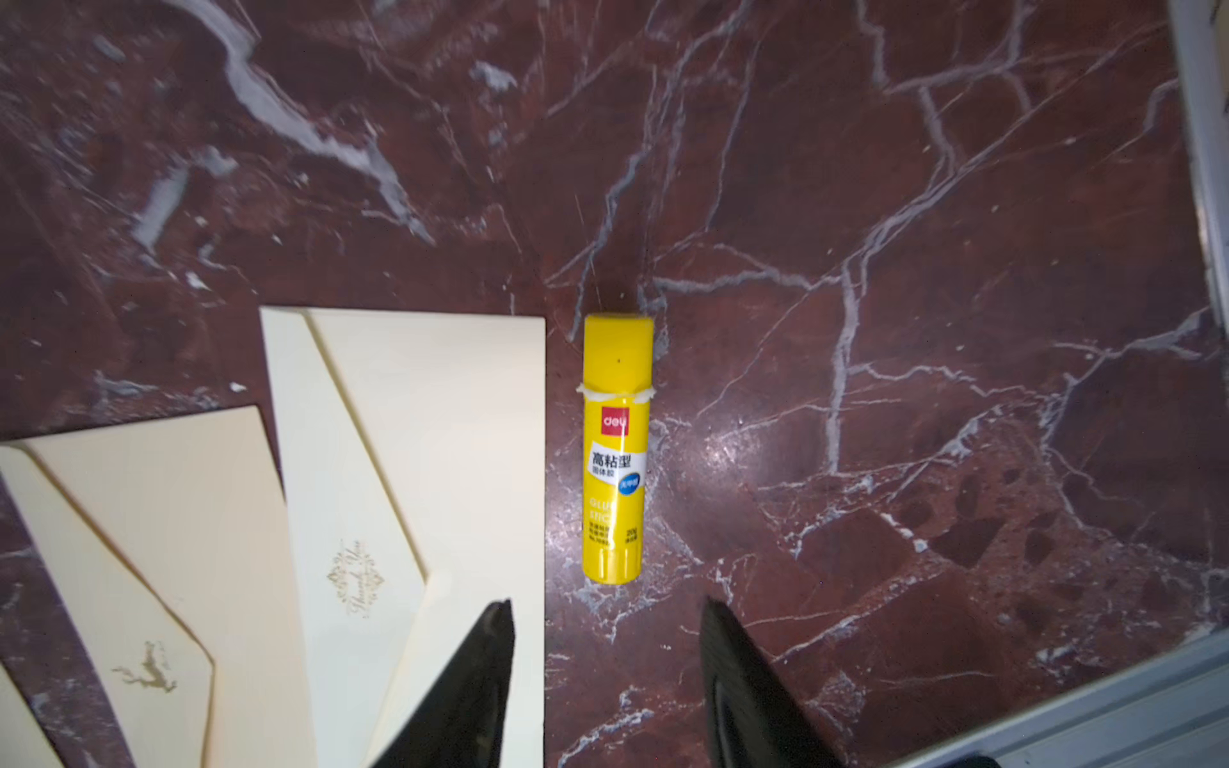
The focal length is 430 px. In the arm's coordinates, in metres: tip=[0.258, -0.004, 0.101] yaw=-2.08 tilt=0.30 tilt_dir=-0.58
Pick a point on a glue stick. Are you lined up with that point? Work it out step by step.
Glue stick: pixel (614, 453)
Spot straight below the gripper: (603, 489)
Gap right in the picture: about 0.004 m
Gap up in the picture: about 0.014 m
Picture right, in the arm's axes = (cos(yaw), sin(yaw)) = (cos(-2.08), sin(-2.08)) = (-0.487, -0.873)
Picture up, in the arm's axes = (-sin(yaw), cos(yaw)) = (0.873, -0.487)
Move = gap right * picture right + gap up * picture up = 0.004 * (-0.487, -0.873) + 0.014 * (0.873, -0.487) = (0.010, -0.010) m
Goal = tip + move = (0.258, -0.004) + (0.010, -0.010) = (0.268, -0.014) m
Length of the move = sqrt(0.010^2 + (-0.010)^2) = 0.014 m
Lined up (within 0.02 m)? 0.014 < 0.02, so yes
